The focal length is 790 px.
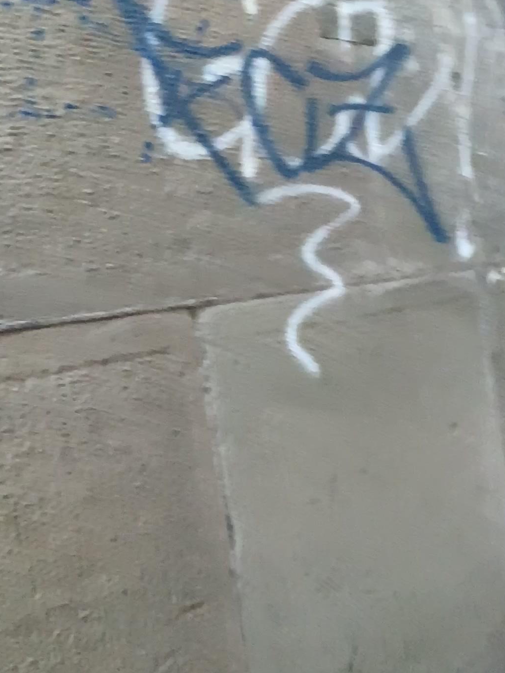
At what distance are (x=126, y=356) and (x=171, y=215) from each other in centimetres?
25

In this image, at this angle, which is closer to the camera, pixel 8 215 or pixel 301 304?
pixel 8 215

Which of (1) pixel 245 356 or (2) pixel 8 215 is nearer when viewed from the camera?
(2) pixel 8 215

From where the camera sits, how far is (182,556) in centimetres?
127

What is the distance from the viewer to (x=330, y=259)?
60.5 inches

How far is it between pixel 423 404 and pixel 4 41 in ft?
3.60

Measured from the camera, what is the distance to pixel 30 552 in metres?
1.09

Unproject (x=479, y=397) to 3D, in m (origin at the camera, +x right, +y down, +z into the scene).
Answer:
(0.52, 0.14, 1.87)

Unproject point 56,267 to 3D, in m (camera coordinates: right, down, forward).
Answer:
(-0.29, -0.10, 1.14)

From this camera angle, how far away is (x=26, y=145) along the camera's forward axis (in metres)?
1.12

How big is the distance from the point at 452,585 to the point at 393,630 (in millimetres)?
204

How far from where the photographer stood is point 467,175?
1906 mm

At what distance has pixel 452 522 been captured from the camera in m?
1.76

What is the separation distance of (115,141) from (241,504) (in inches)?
25.3

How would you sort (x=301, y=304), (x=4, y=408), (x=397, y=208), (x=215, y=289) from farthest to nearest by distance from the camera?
(x=397, y=208), (x=301, y=304), (x=215, y=289), (x=4, y=408)

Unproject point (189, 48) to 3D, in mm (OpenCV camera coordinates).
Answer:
(-107, -494, 1332)

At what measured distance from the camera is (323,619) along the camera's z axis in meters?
1.49

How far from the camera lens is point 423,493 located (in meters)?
1.70

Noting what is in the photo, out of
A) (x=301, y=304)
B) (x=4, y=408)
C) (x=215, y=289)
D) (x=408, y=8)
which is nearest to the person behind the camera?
(x=4, y=408)

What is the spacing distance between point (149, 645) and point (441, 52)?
141 cm

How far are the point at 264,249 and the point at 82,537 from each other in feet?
1.93

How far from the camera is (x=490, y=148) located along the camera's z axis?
194 cm
